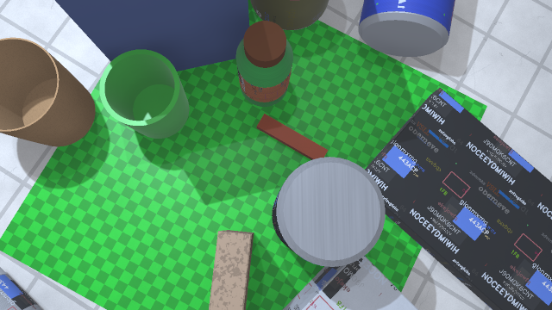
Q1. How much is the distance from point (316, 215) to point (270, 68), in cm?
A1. 12cm

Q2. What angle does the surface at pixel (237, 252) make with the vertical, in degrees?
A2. 90°

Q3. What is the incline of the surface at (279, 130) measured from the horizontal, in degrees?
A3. 0°

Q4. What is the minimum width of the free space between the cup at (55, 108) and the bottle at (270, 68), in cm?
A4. 13cm

